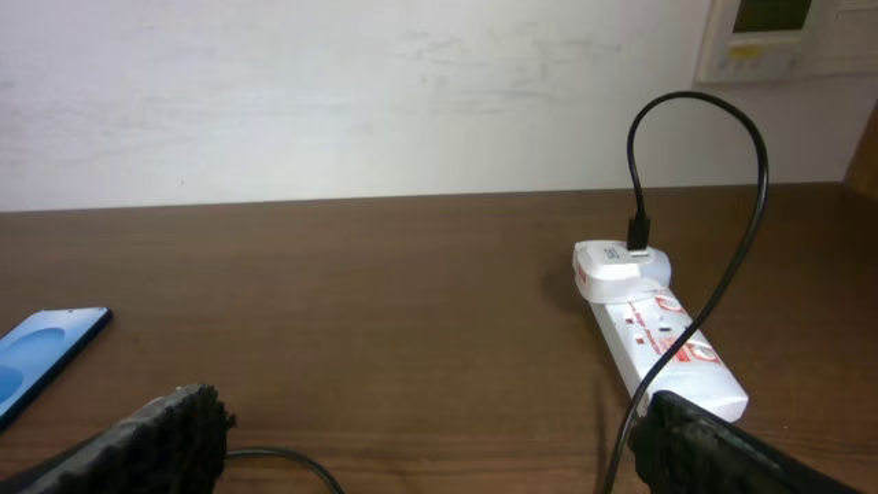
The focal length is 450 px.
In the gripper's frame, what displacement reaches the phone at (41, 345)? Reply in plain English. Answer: The TCP reaches the phone at (41, 345) after a tool-frame translation of 32.9 cm left, 15.6 cm down and 22.5 cm forward.
